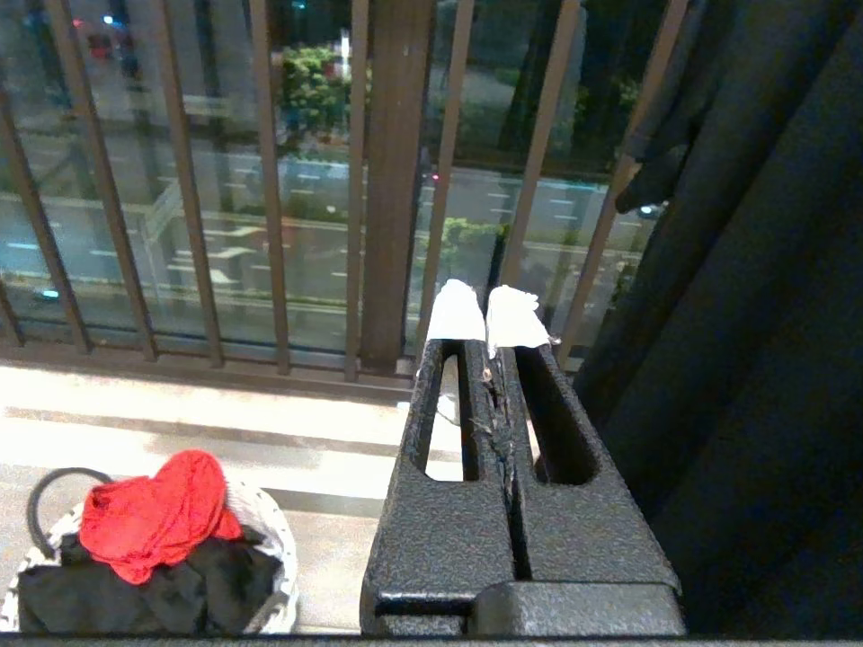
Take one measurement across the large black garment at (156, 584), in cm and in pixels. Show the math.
Real size ≈ 34.0 cm
Endpoints: (18, 583), (272, 586)
Size in the image = √((272 − 18)² + (586 − 583)²) = 254 px
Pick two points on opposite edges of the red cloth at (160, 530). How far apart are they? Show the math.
Real size ≈ 13.9 cm
Endpoints: (138, 477), (174, 563)
Size in the image = √((174 − 138)² + (563 − 477)²) = 93 px
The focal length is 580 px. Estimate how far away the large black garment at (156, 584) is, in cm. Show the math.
Distance from the camera = focal length × real size ÷ size in the image = 580 × 34.0 ÷ 254 = 77.6 cm
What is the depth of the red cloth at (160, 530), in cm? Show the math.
Distance from the camera = focal length × real size ÷ size in the image = 580 × 13.9 ÷ 93 = 86.7 cm
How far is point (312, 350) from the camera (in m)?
1.160
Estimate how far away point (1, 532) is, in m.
1.132
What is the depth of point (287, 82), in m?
0.821
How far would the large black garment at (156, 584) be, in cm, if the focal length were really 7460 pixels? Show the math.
Distance from the camera = focal length × real size ÷ size in the image = 7460 × 34.0 ÷ 254 = 998.6 cm
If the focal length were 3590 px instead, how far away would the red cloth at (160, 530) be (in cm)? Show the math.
Distance from the camera = focal length × real size ÷ size in the image = 3590 × 13.9 ÷ 93 = 536.6 cm
